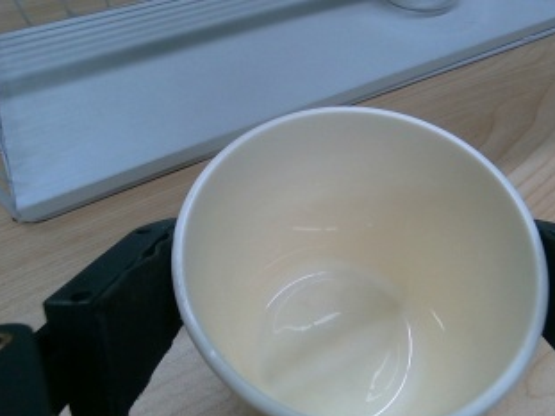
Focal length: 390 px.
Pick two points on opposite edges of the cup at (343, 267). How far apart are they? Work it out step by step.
Actual span ≈ 7.6 cm
Edge pixels: (173, 267), (546, 267)
Span in pixels = 546 − 173 = 373 px
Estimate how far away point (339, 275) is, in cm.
13.1
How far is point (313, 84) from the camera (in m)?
0.230
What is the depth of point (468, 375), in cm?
8.3
